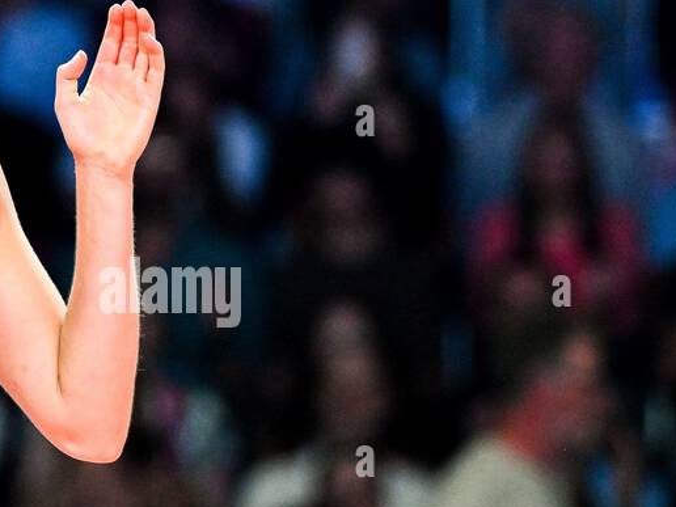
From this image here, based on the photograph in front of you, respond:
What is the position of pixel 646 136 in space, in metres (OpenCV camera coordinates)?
(0.86, -0.32, 7.40)

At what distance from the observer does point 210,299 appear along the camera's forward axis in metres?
6.77

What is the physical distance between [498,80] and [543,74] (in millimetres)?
190

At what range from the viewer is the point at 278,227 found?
699 cm

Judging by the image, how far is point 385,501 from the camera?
6420 millimetres

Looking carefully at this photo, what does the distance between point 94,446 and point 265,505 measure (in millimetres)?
3209

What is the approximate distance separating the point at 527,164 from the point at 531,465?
1.25m

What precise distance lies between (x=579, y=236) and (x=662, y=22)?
0.93 meters

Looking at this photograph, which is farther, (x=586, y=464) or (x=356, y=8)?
(x=356, y=8)

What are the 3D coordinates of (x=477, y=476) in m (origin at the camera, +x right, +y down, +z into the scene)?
(0.32, 0.51, 5.96)

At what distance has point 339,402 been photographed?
6.49 metres

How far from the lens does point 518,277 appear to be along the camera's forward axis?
21.9 feet

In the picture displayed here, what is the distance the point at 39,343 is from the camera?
10.8 feet

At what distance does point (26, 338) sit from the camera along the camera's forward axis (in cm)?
328

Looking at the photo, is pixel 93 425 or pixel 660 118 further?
pixel 660 118

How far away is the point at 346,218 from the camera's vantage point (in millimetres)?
6919

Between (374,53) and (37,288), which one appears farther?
(374,53)

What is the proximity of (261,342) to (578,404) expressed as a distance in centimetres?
95

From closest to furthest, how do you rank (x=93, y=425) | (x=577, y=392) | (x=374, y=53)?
(x=93, y=425), (x=577, y=392), (x=374, y=53)

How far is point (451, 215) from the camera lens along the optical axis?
7094mm

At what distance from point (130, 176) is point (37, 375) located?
0.91 feet

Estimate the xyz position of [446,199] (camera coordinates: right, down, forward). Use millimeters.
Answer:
(289, -144, 7075)

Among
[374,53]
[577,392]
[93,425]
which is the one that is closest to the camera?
[93,425]
